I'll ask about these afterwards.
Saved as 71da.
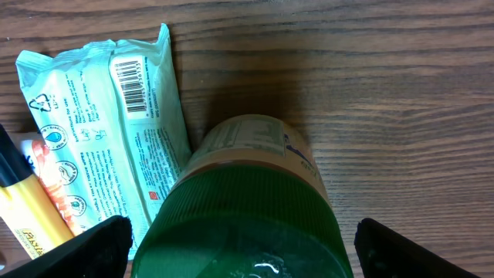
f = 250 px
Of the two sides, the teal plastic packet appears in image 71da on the left.
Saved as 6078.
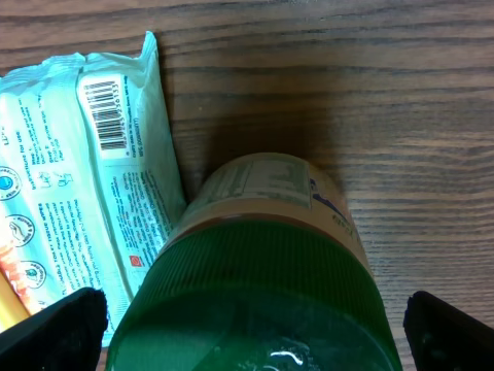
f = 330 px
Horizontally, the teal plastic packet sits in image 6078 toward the left.
